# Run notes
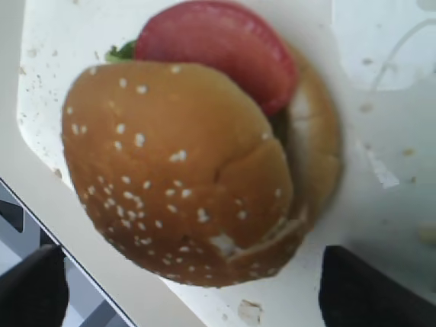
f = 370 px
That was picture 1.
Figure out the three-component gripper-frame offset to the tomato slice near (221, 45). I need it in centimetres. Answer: 0.8 cm to the right; 6.9 cm up; 1.2 cm forward
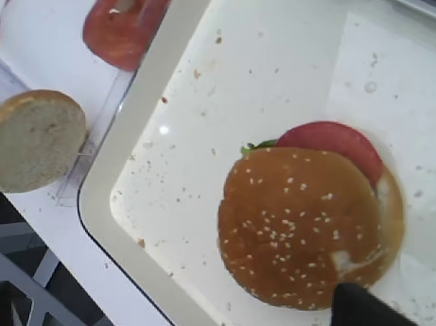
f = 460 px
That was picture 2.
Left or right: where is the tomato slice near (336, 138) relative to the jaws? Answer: right
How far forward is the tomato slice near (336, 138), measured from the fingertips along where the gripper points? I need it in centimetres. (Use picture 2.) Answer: 12.5 cm
